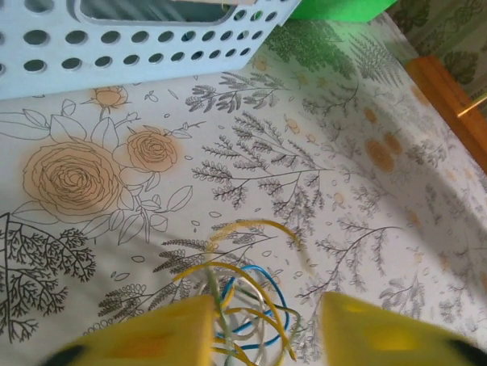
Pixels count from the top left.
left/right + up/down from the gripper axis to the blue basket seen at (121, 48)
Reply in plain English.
In the end effector's frame, pointing the fingers straight at the blue basket seen at (121, 48) calls for a shift of 0.069 m to the left and 0.069 m up.
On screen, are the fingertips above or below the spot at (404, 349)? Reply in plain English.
In the shot, the fingertips are above the spot at (404, 349).
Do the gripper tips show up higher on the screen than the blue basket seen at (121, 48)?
No.
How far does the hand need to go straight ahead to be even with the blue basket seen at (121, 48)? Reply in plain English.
The remaining forward travel before the fingers are even with the blue basket seen at (121, 48) is 0.095 m.
